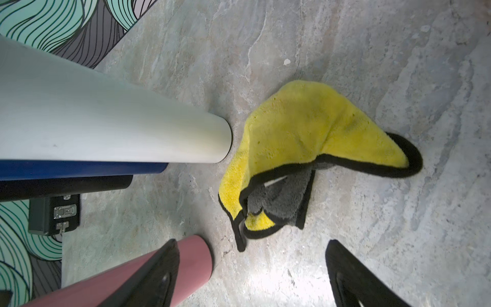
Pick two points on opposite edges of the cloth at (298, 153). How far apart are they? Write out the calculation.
Physical size: about 16.9 cm
Edges: (218, 193), (369, 119)
Apparent size = sqrt((369 - 218)^2 + (193 - 119)^2) = 168 px
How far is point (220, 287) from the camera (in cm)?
23.9
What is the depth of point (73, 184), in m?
0.29
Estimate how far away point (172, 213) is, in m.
0.30
